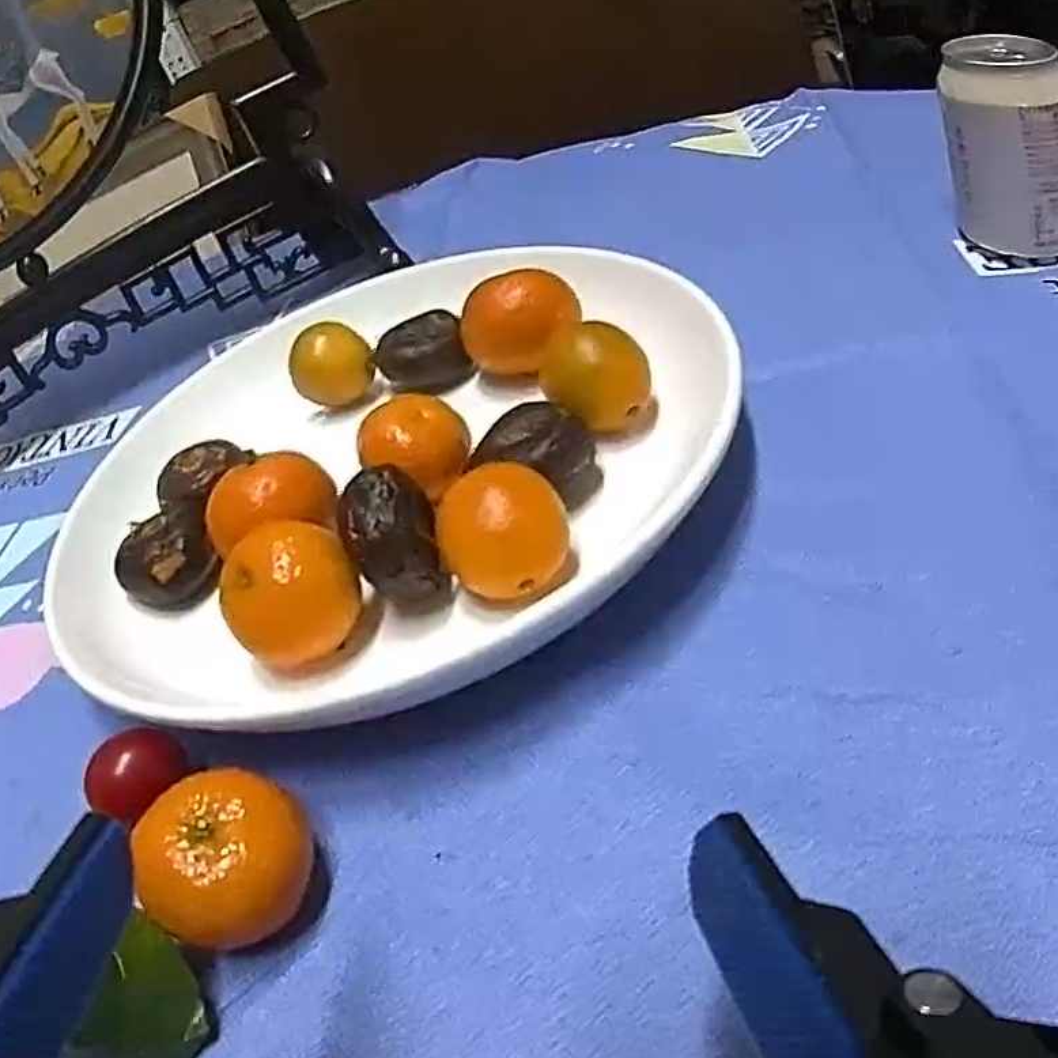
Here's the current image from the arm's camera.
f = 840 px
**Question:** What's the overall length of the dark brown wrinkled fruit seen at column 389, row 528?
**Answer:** 39 mm

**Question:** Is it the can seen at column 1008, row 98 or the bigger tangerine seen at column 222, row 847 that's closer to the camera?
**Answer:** the bigger tangerine

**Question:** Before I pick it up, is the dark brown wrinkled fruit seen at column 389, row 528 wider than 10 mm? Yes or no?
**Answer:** yes

